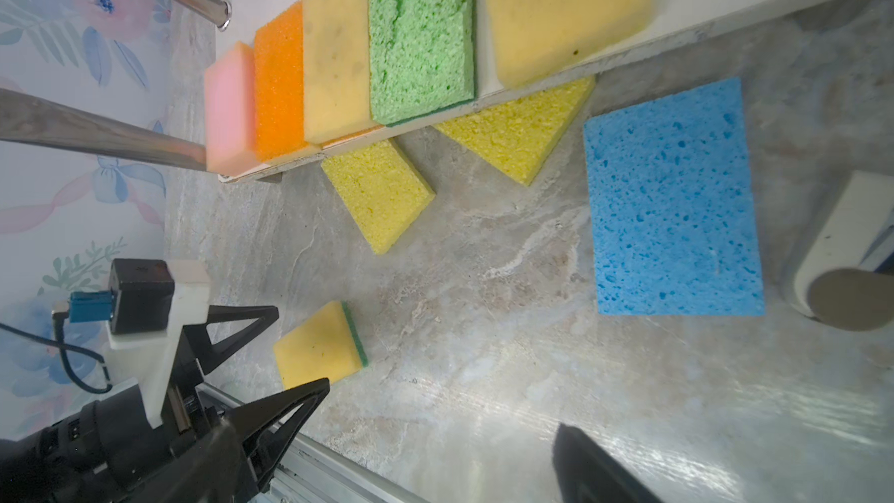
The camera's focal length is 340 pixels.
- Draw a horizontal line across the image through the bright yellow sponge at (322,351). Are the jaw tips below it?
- Yes.
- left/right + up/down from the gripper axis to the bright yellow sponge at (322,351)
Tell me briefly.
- It's 3.3 inches to the left and 6.1 inches down.
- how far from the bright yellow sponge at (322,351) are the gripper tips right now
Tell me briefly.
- 10.8 inches.
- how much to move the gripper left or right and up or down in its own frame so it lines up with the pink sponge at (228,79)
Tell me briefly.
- Shift 6.7 inches to the left and 3.2 inches up.
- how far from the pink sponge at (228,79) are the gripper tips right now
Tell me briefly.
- 13.9 inches.
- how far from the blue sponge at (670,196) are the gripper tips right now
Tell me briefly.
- 8.2 inches.
